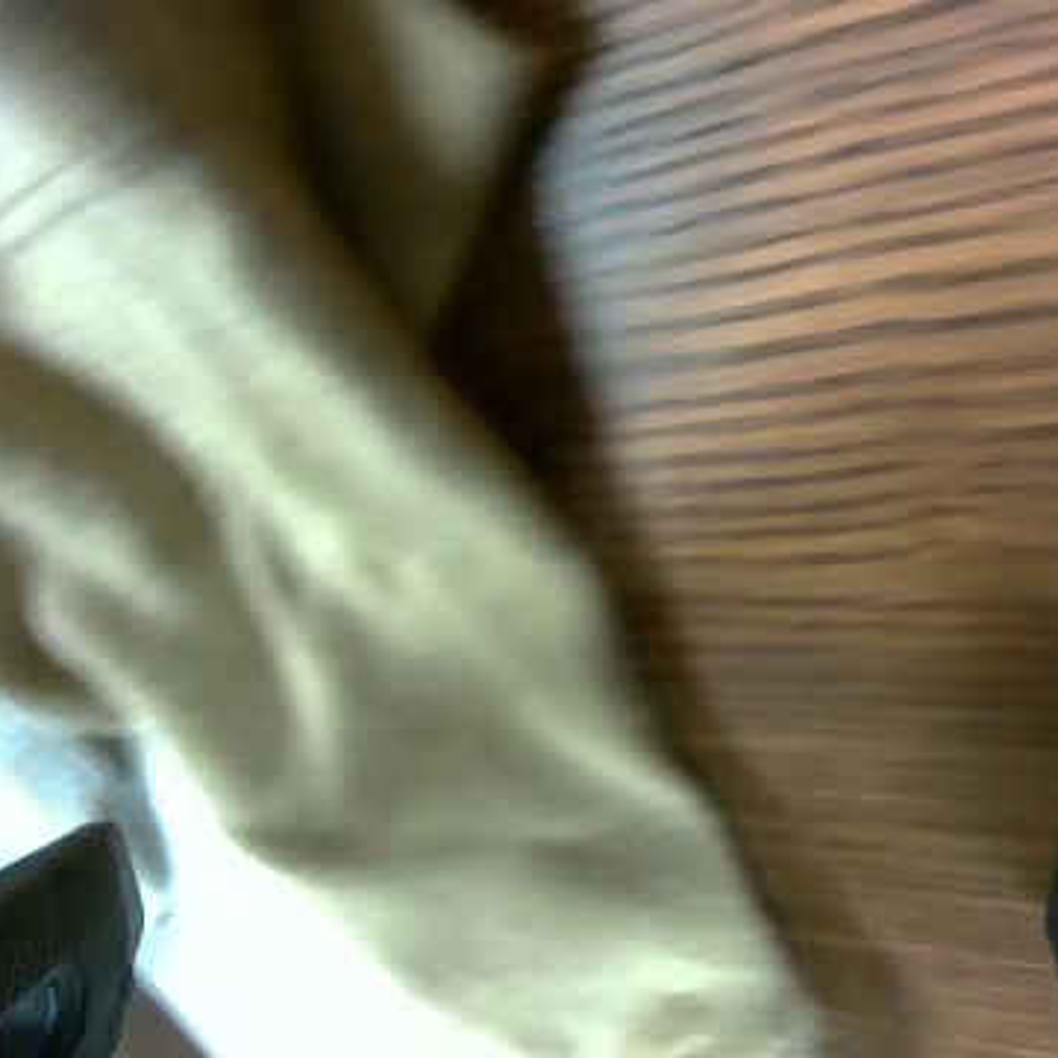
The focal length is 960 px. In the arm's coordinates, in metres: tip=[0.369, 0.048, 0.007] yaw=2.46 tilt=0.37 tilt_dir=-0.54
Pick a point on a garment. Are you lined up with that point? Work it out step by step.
Garment: at (69, 398)
Going straight down, the gripper lands at: (651, 804)
Offset right in the image ≈ -0.060 m
Offset up in the image ≈ 0.042 m
Image right, in the arm's axes = (cos(yaw), sin(yaw)) = (cos(2.46), sin(2.46)) = (-0.777, 0.630)
Image up, in the arm's axes = (-sin(yaw), cos(yaw)) = (-0.630, -0.777)
Move = offset right × image right + offset up × image up = -0.060 × (-0.777, 0.630) + 0.042 × (-0.630, -0.777) = (0.020, -0.070) m
Target = tip + move = (0.369, 0.048) + (0.020, -0.070) = (0.389, -0.022) m
Distance to move = √(0.020² + (-0.070)²) = 0.073 m
Lined up (within 0.02 m)? 0.073 ≥ 0.02, so no
